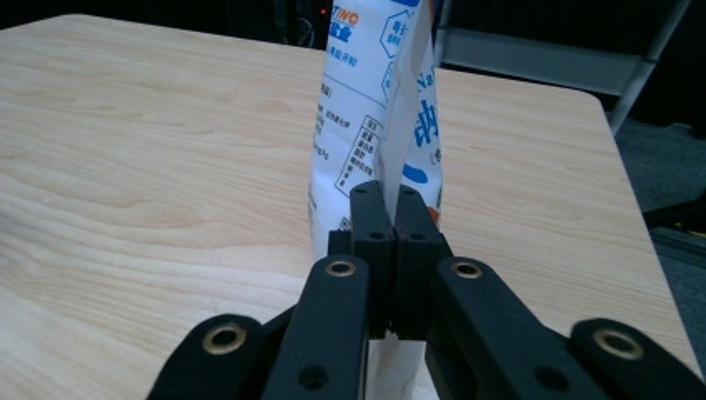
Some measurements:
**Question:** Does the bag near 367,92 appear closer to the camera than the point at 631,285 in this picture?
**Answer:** yes

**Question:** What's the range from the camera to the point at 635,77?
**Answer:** 1253 mm

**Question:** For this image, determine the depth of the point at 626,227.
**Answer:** 237 mm

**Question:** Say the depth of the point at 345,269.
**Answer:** 75 mm

